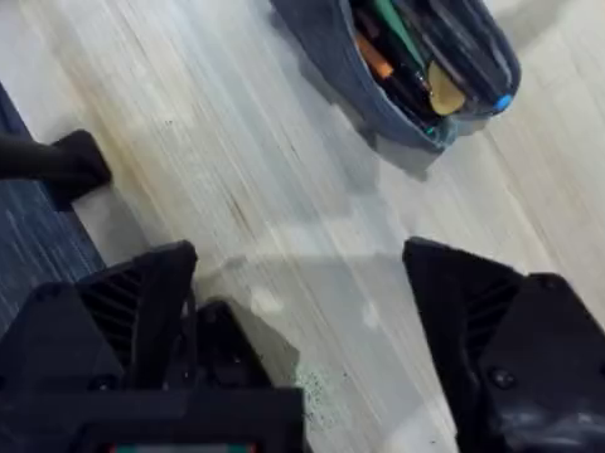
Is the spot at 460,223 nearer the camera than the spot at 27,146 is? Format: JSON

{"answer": false}

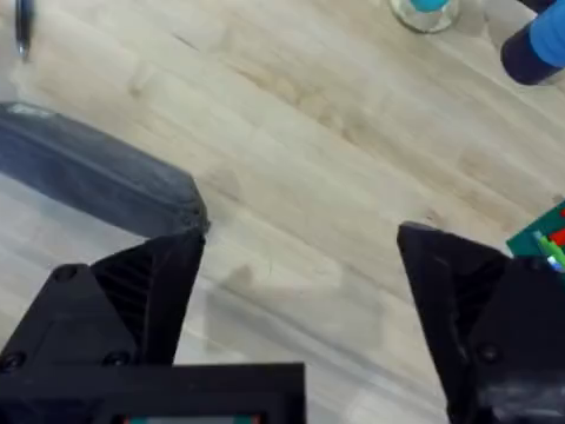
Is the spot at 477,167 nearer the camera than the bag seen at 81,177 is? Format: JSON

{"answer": false}

